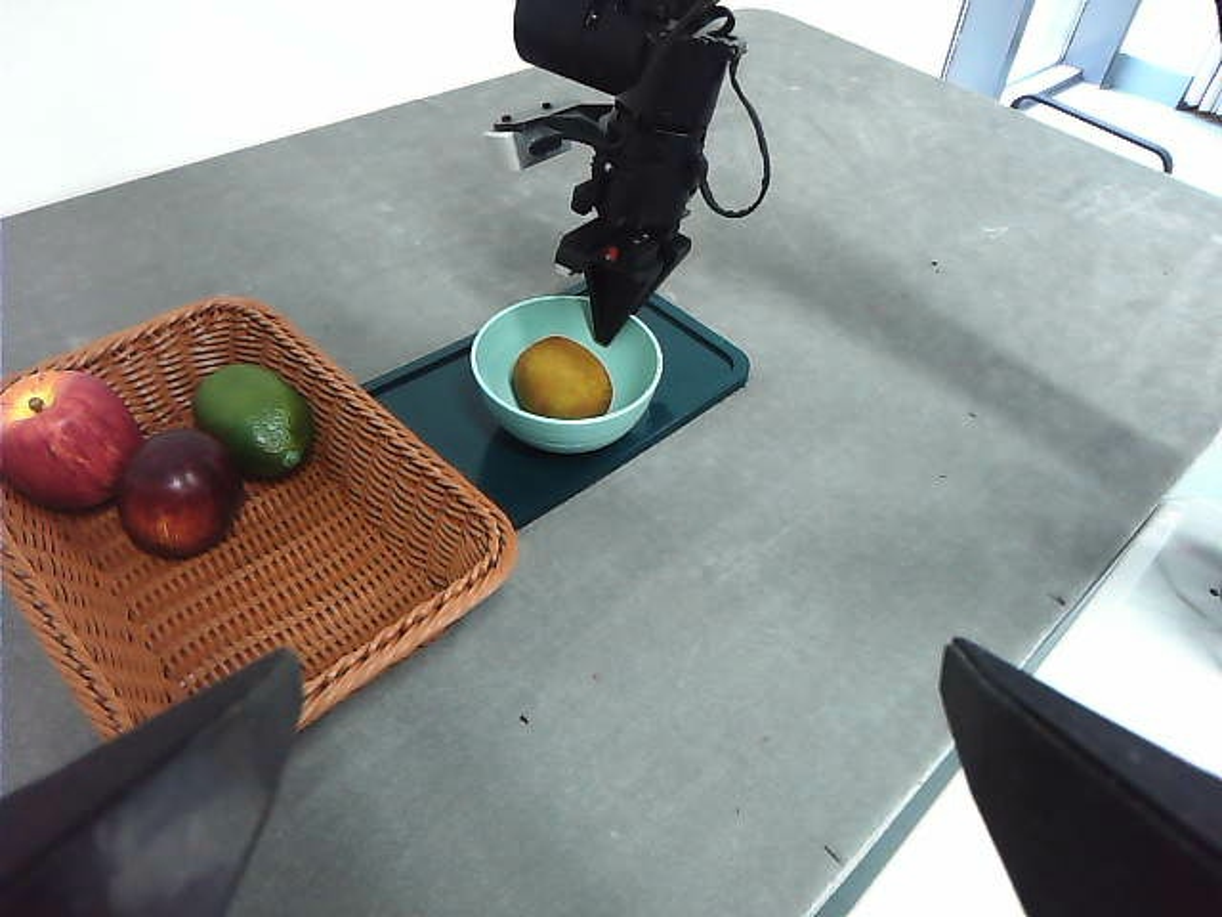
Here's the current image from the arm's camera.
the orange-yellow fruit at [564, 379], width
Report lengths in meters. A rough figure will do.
0.06

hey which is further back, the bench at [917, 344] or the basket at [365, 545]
bench

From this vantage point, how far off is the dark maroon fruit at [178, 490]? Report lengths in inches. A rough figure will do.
17

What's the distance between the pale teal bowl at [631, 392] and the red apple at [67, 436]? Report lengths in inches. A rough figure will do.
13

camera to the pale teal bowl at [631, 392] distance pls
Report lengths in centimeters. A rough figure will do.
58

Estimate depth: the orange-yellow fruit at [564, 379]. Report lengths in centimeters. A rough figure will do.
55

